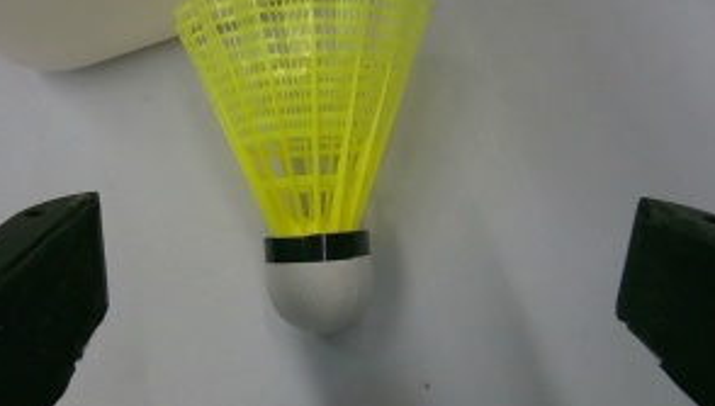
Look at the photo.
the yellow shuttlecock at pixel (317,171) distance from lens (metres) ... 0.12
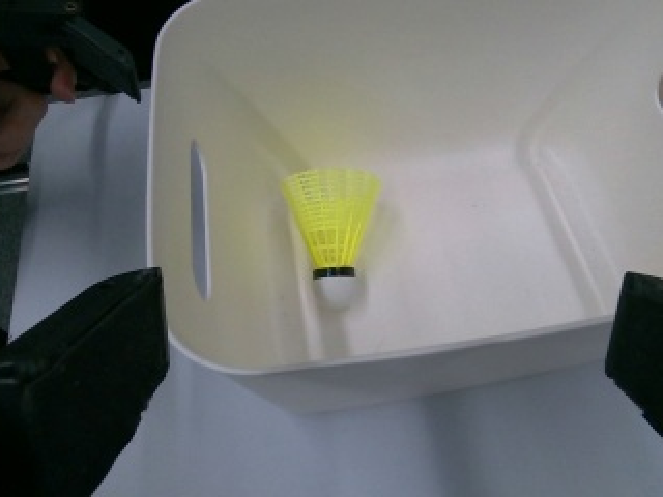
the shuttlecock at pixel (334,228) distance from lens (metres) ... 0.28
